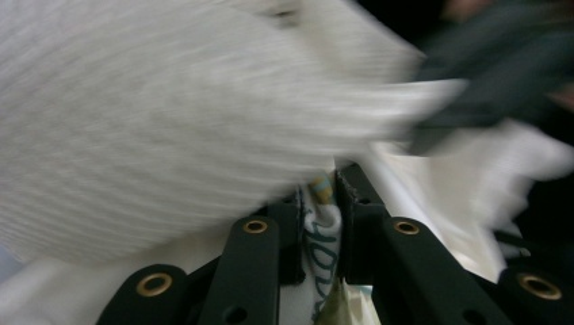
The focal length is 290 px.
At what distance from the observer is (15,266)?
3.65 inches

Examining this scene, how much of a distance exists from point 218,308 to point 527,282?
57 mm

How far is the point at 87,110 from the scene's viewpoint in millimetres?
90

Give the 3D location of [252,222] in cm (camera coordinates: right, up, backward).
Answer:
(-0.9, -1.5, -7.4)

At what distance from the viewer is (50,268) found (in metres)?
0.094

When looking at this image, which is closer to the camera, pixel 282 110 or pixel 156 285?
pixel 156 285

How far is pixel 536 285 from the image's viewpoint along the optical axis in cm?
5.5

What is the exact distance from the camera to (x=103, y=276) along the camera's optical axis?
95 mm

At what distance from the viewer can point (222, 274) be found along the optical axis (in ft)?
0.186

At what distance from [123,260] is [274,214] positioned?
5.7 centimetres

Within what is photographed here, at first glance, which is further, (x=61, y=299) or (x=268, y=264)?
(x=61, y=299)

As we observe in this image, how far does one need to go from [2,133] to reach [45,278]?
4.9 cm

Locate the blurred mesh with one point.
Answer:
(168, 122)

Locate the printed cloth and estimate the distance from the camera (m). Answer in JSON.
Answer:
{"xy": [318, 226], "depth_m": 0.081}

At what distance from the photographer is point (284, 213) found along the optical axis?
0.079 metres

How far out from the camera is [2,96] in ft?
0.231

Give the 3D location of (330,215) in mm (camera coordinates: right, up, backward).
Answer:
(12, -15, -82)
